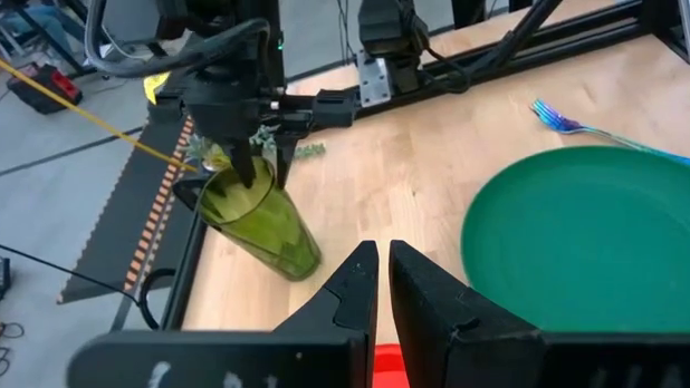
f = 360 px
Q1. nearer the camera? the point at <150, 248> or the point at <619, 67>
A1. point at <619, 67>

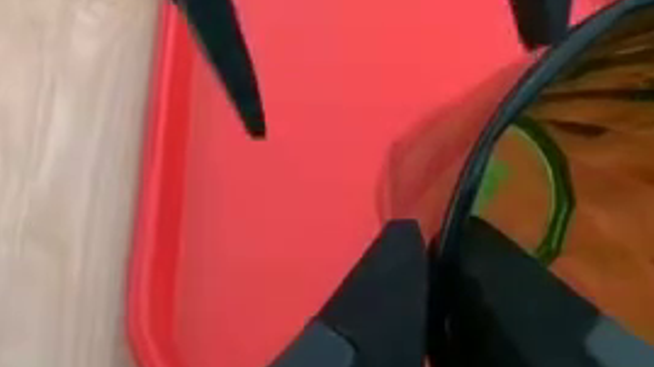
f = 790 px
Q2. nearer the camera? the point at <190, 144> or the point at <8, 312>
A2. point at <8, 312>

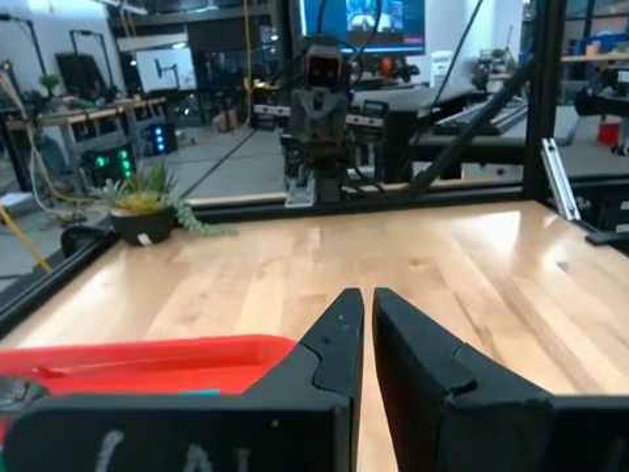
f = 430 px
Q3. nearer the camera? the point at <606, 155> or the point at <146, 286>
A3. point at <146, 286>

